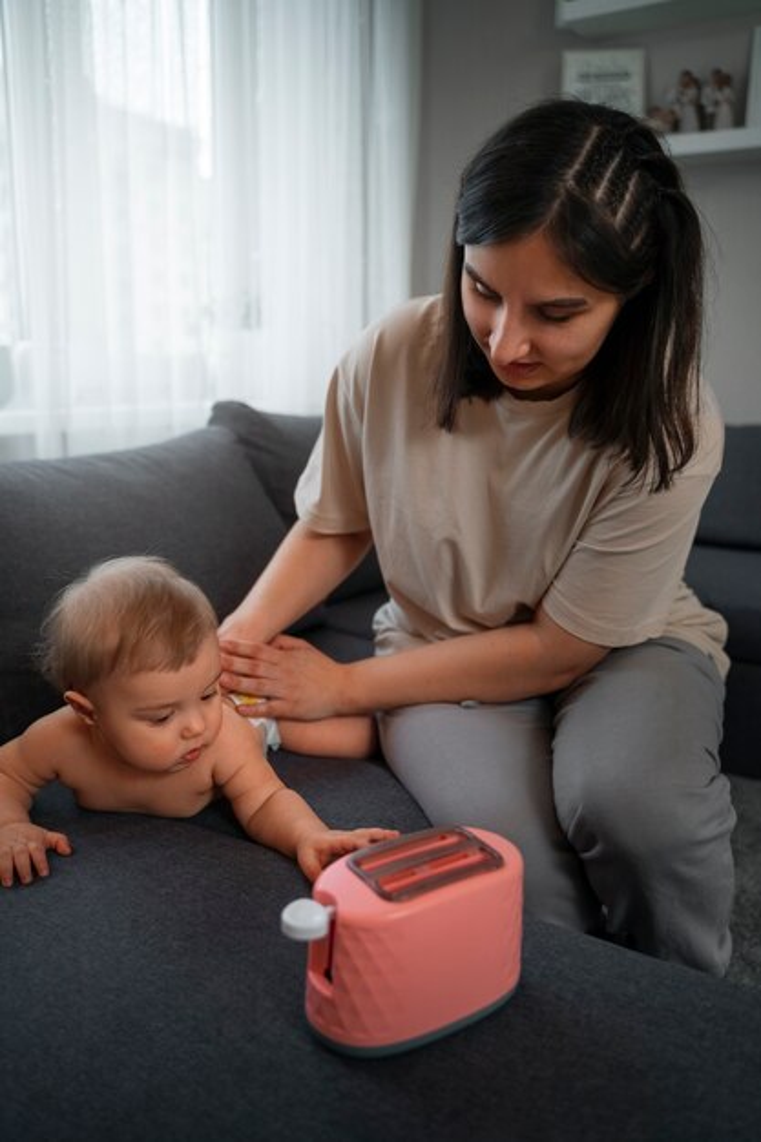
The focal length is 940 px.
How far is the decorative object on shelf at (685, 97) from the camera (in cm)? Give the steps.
Opposite edges: (684, 69), (689, 132)
Real span ≈ 18.4 cm
Apparent span = √((689 − 684)² + (132 − 69)²) = 63 px
Distance from the camera = focal length × real span / apparent span = 940 × 18.4 / 63 = 274.5 cm
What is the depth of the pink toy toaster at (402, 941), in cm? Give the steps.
Opposite edges: (280, 929), (523, 929)
Real span ≈ 19.3 cm
Apparent span = 523 − 280 = 243 px
Distance from the camera = focal length × real span / apparent span = 940 × 19.3 / 243 = 74.7 cm
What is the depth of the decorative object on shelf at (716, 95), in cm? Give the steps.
Opposite edges: (716, 68), (720, 130)
Real span ≈ 17.8 cm
Apparent span = √((720 − 716)² + (130 − 68)²) = 62 px
Distance from the camera = focal length × real span / apparent span = 940 × 17.8 / 62 = 269.9 cm
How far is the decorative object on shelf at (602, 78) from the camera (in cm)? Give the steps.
Opposite edges: (560, 83), (646, 83)
Real span ≈ 26.2 cm
Apparent span = 646 − 560 = 86 px
Distance from the camera = focal length × real span / apparent span = 940 × 26.2 / 86 = 286.4 cm
